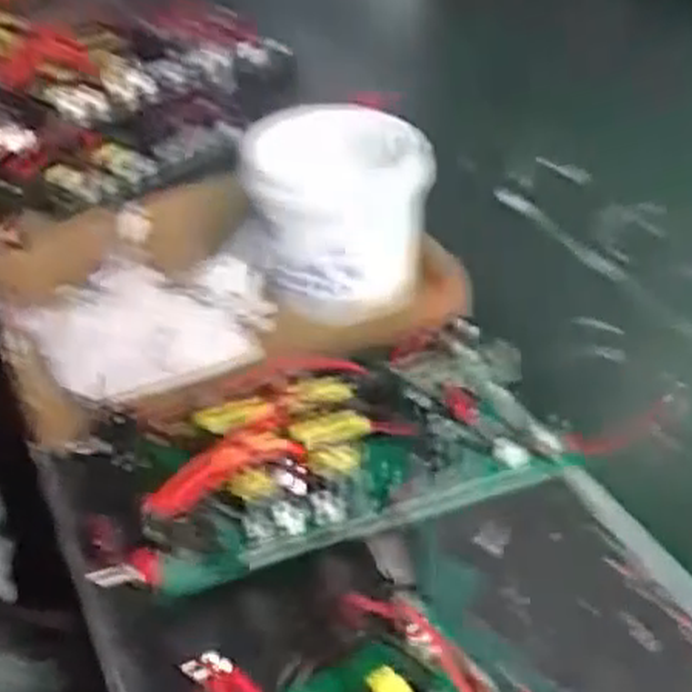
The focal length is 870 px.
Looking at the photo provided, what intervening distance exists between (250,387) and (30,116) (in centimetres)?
31.9

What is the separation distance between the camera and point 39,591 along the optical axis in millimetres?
1284

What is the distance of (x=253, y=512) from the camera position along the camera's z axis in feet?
1.592

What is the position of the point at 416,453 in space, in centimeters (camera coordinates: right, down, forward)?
(4.2, 6.4, 51.5)

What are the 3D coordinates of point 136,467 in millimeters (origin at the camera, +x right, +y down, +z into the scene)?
(-117, 68, 489)

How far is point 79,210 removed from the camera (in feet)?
2.338

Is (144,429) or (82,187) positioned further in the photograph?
(82,187)

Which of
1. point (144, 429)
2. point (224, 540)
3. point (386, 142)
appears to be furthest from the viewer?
point (386, 142)

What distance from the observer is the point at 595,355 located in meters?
0.634

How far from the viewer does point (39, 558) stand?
127.4cm

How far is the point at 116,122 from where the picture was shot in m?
0.705

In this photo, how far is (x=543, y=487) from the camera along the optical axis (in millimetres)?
515

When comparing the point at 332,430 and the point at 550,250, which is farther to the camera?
the point at 550,250

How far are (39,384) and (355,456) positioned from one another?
23.0 centimetres

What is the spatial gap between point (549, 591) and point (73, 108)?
0.496m

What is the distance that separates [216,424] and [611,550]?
9.12 inches

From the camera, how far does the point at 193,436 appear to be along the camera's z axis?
0.515 meters

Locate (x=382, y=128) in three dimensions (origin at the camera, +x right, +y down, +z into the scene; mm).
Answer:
(26, -154, 614)

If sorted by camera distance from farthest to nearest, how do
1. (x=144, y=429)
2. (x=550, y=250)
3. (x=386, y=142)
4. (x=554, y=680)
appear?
(x=550, y=250), (x=386, y=142), (x=144, y=429), (x=554, y=680)

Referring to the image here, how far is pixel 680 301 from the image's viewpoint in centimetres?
68.7

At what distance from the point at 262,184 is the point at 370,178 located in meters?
0.073

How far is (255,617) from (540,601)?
151 millimetres

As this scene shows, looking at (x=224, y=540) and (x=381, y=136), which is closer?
(x=224, y=540)
